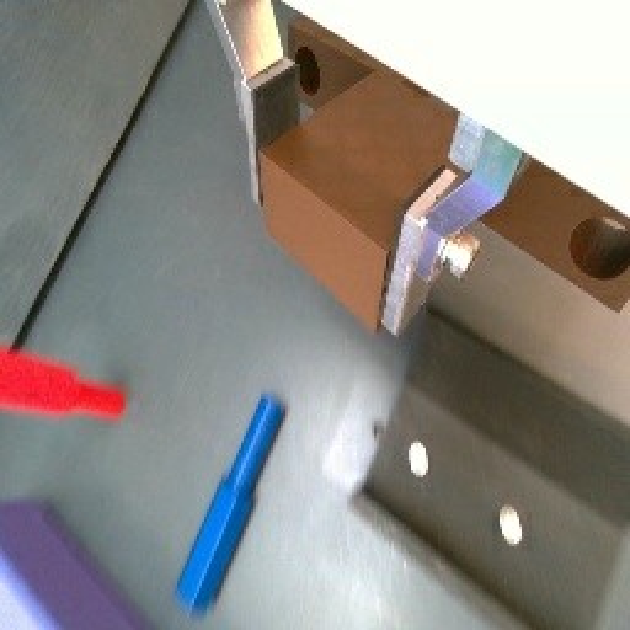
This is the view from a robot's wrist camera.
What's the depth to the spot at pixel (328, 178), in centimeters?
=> 14.1 centimeters.
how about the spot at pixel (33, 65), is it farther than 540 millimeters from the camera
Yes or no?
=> No.
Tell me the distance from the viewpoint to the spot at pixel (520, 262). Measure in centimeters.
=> 23.2 centimeters.
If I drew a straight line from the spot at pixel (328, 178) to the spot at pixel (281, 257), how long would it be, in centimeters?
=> 13.2 centimeters.
